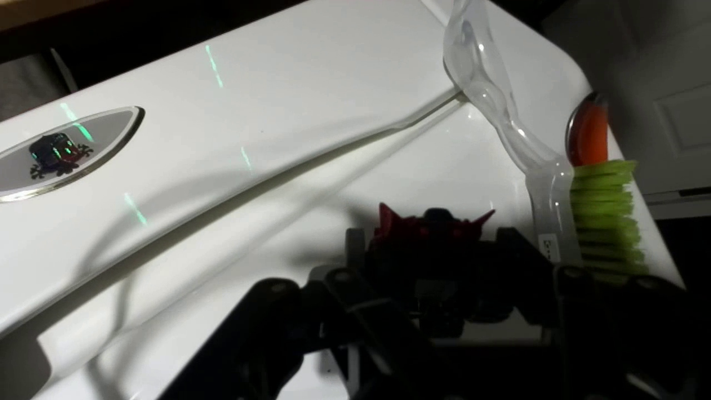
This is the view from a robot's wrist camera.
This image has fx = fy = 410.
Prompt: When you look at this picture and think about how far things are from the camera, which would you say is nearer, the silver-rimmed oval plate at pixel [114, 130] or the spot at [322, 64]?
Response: silver-rimmed oval plate at pixel [114, 130]

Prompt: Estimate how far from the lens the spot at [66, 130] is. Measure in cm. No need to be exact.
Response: 21

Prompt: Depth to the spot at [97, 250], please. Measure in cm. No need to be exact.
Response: 18

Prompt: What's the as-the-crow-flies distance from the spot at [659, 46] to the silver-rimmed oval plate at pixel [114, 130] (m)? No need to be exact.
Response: 1.33

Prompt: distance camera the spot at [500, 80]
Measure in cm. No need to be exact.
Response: 27

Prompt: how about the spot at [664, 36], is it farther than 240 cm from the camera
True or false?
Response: False

